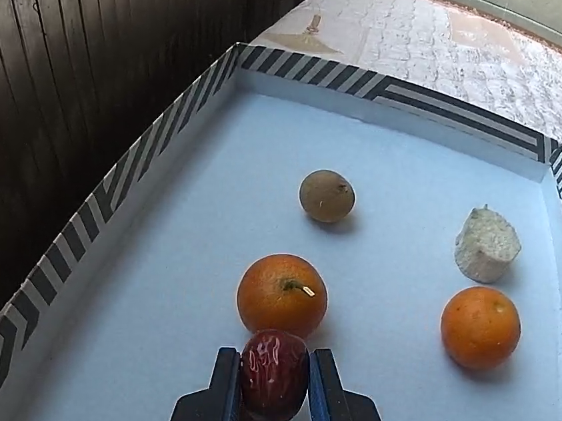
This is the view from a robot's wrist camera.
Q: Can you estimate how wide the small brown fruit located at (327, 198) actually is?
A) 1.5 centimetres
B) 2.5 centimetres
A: B
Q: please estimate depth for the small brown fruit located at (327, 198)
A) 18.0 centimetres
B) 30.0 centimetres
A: A
